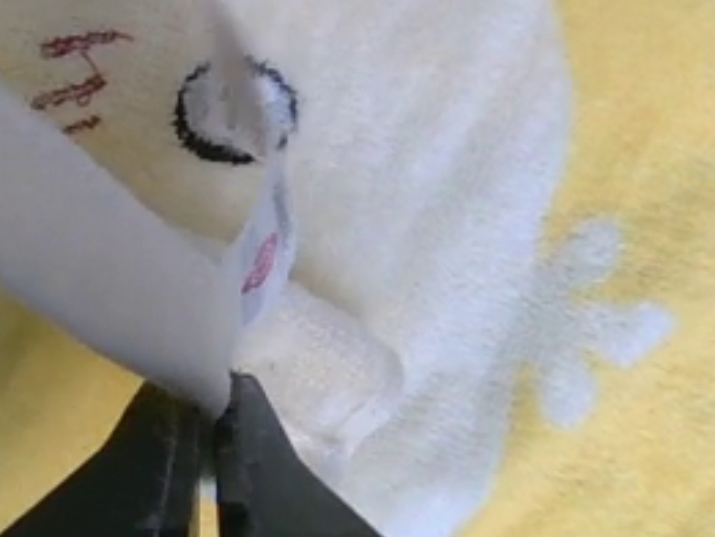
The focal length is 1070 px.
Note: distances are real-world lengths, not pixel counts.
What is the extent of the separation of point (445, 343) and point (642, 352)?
0.042 m

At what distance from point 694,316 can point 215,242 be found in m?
0.097

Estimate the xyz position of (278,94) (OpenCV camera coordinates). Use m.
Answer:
(-0.013, -0.028, 0.169)

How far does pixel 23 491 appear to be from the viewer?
17.5 centimetres

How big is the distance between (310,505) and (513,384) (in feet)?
0.370

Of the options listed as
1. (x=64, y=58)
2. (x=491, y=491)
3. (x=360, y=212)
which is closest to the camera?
(x=64, y=58)

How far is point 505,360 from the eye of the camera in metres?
0.202

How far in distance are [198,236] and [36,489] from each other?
5.1 cm

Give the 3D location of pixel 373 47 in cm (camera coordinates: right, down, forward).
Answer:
(0.2, -3.5, 17.1)

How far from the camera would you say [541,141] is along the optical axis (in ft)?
0.616

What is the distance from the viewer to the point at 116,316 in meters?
0.143

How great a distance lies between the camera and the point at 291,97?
17.0 cm

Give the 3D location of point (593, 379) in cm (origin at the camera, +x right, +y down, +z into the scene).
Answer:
(4.4, 2.1, 21.0)

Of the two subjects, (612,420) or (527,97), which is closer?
(527,97)

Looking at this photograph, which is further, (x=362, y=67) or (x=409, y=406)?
(x=409, y=406)

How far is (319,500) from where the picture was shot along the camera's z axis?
0.098 m

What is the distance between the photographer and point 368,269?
0.610 ft

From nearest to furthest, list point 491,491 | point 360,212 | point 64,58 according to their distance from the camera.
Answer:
point 64,58, point 360,212, point 491,491

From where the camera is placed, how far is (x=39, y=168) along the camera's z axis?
142 millimetres

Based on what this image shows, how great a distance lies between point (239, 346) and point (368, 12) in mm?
57

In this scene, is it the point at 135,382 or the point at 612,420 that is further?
the point at 612,420

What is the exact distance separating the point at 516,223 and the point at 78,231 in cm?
8.2

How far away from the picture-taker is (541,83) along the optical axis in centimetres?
18.3
